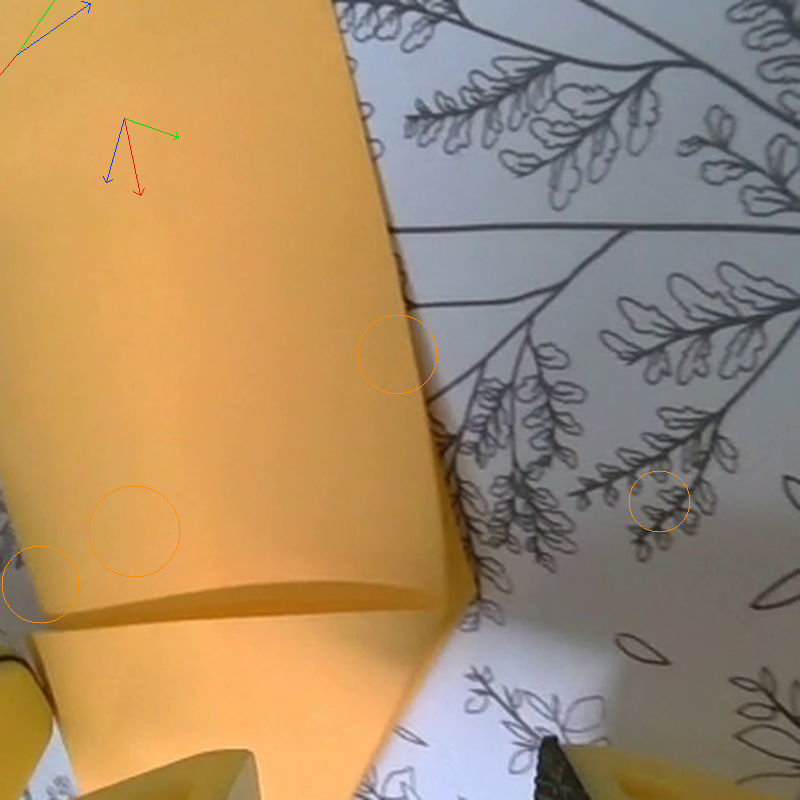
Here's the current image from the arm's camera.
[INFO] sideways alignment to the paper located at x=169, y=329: left: 3.0cm
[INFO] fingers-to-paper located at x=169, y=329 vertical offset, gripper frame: up: 3.5cm
